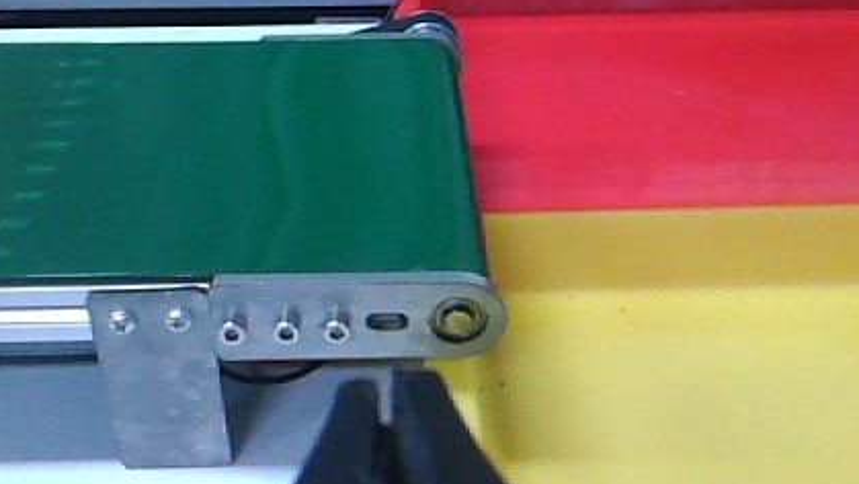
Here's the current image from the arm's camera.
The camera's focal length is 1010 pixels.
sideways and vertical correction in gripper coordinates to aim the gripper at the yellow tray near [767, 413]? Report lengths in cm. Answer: right 11.9 centimeters, down 11.2 centimeters
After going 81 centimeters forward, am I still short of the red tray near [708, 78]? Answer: no
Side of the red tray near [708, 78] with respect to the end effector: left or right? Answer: right
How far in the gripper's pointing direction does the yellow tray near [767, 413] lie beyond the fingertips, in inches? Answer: 7.1 inches
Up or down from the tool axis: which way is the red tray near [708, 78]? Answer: down
